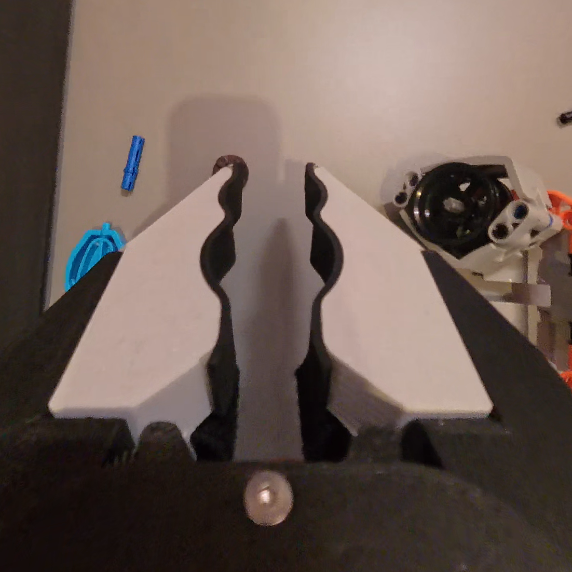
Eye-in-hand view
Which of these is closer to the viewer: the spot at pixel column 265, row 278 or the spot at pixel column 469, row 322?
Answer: The spot at pixel column 469, row 322
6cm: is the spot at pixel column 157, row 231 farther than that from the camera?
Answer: Yes
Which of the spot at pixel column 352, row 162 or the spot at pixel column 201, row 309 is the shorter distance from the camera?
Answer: The spot at pixel column 201, row 309
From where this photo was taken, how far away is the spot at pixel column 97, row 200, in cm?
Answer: 17.6cm
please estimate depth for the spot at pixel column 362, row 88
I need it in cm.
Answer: 17.8cm
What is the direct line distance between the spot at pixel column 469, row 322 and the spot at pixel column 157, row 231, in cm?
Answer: 6.9cm
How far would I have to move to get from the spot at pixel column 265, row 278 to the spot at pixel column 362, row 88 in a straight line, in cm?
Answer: 9.6cm
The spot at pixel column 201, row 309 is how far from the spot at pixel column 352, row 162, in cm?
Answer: 12.4cm
